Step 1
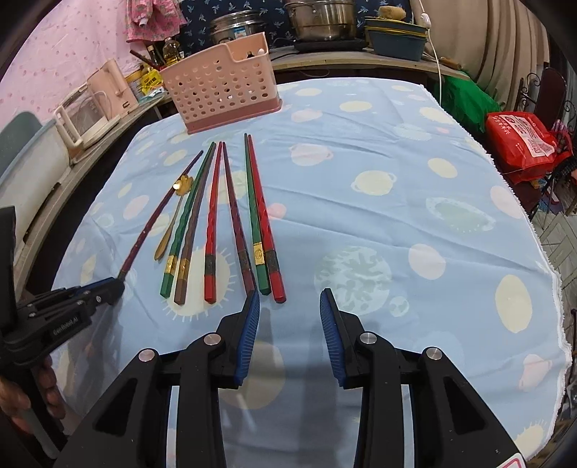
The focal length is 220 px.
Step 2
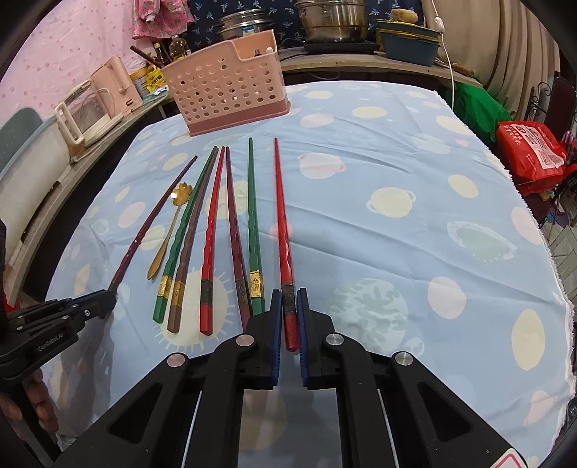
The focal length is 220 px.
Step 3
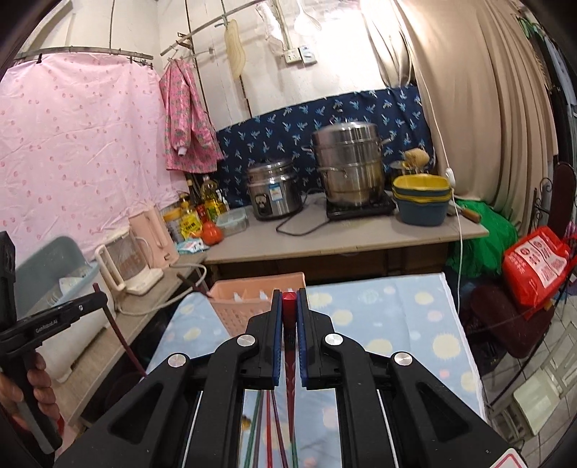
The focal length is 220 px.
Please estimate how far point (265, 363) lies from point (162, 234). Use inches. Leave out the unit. 31.0
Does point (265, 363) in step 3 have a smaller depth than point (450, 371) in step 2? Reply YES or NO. YES
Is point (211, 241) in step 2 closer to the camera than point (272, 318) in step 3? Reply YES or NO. NO
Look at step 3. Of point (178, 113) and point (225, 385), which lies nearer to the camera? point (225, 385)
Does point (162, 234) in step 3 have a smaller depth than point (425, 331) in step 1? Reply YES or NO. NO
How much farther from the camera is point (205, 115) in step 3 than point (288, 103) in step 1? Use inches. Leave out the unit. 27.5
